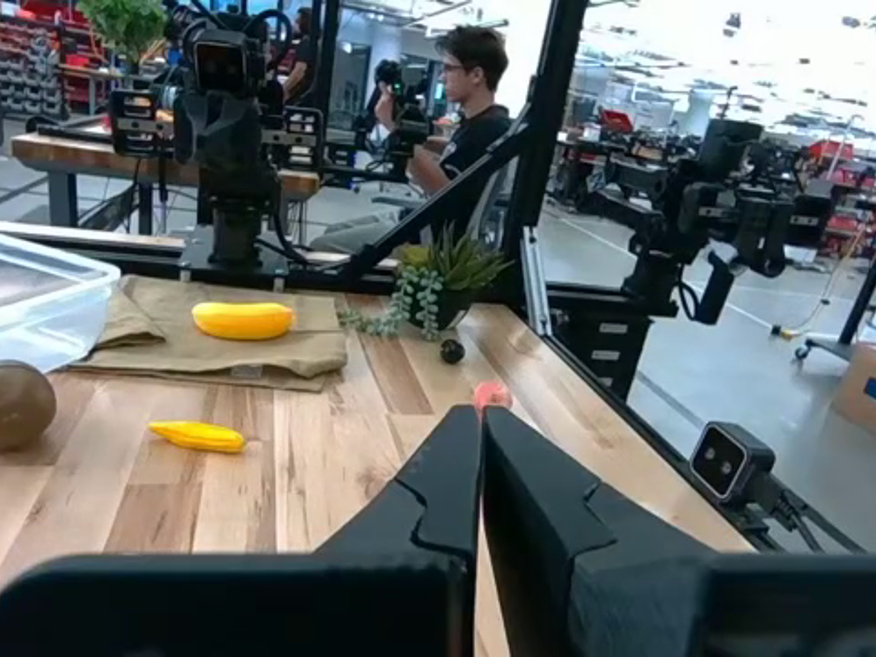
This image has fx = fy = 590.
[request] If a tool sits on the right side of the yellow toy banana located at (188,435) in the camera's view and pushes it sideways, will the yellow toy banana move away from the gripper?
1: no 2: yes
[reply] 2
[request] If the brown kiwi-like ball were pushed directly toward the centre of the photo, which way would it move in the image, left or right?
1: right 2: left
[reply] 1
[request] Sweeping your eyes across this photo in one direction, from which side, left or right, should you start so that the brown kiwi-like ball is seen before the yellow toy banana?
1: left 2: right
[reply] 1
